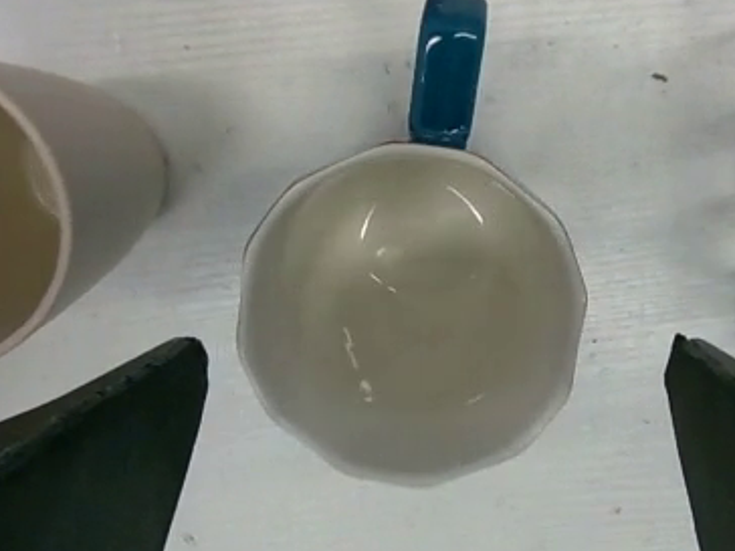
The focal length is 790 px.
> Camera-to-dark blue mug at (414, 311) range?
19.0 centimetres
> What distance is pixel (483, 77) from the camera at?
27.9 centimetres
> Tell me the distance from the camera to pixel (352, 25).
28.0 centimetres
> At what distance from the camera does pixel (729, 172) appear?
27.7 centimetres
